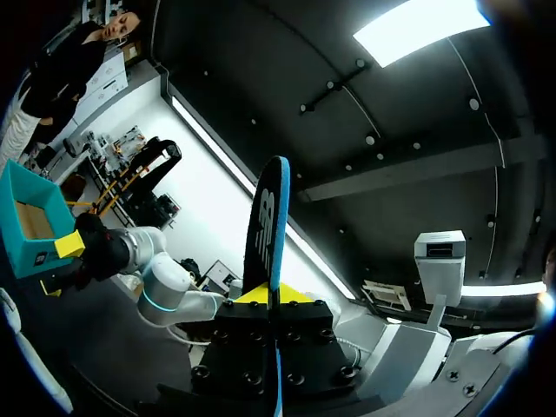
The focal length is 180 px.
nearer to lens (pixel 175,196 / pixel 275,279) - Pixel 275,279
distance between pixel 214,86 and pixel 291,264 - 3.88 metres
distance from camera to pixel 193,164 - 2.94 metres
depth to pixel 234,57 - 2.18 metres
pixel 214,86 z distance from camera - 2.76 metres
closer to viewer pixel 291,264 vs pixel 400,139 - Pixel 400,139
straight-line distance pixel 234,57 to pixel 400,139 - 2.81 metres
